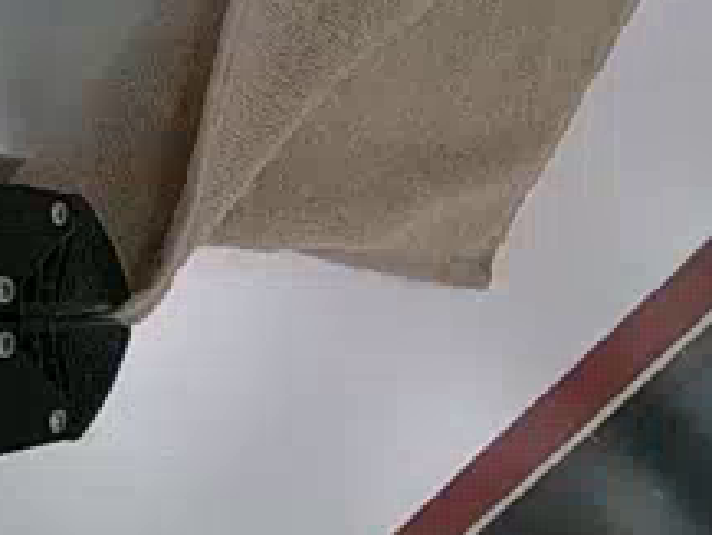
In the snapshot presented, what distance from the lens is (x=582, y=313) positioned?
50.6 centimetres

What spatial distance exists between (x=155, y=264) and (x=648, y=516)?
4.92 m

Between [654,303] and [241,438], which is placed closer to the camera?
[241,438]

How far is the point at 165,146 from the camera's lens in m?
0.23

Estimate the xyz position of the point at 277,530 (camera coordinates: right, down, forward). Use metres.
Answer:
(-0.053, 0.179, 0.475)

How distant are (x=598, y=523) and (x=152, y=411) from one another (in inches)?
163.54

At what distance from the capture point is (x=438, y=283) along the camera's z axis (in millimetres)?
387

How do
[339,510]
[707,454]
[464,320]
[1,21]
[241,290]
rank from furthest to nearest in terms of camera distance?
[707,454] > [339,510] > [464,320] > [241,290] > [1,21]

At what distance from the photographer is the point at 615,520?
13.435 ft

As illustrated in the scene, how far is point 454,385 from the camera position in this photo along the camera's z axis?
0.48 meters

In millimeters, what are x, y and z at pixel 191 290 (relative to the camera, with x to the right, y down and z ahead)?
(-72, 11, 315)

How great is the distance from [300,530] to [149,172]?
1.111ft

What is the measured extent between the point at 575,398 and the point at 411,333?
2452 millimetres

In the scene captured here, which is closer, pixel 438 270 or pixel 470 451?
pixel 438 270

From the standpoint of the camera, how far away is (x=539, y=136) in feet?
1.15

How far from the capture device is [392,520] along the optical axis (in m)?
0.56

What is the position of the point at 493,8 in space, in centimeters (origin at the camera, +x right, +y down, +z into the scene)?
(5.8, -10.8, 30.4)

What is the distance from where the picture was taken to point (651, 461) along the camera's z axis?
375.4 centimetres

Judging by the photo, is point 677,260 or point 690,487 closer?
point 677,260

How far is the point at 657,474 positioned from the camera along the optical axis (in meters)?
3.96

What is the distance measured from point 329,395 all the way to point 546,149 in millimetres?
181

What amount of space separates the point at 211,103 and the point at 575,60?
0.622 feet

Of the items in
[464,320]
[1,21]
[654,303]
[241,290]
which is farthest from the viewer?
[654,303]
